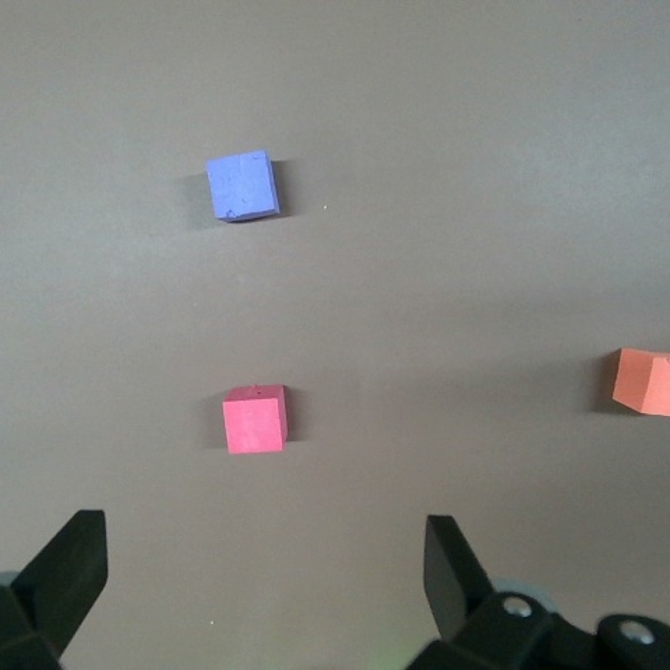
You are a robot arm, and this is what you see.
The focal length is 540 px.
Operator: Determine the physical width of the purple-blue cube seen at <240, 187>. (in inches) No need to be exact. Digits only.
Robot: 3
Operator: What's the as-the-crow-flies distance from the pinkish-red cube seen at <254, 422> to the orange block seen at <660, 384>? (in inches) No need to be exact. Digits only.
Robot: 16
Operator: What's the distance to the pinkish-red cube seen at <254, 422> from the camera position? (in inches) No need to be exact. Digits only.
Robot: 23
